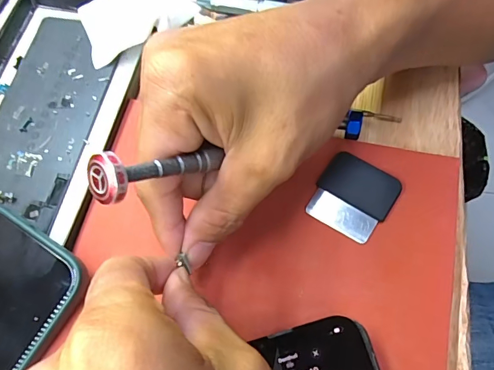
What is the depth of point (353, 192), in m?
0.216
